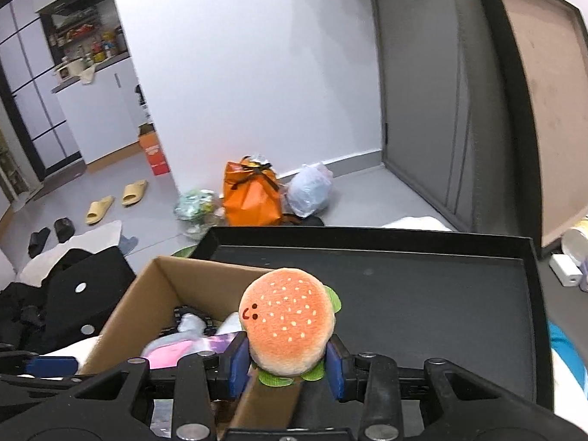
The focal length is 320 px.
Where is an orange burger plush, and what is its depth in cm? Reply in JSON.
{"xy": [285, 309], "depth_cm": 13.4}
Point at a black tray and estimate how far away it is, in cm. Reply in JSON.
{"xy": [462, 298], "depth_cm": 29.8}
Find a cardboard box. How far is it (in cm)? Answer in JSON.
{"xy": [209, 286], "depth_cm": 30.2}
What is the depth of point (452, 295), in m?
0.304
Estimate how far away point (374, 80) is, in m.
1.151
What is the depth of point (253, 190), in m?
1.067
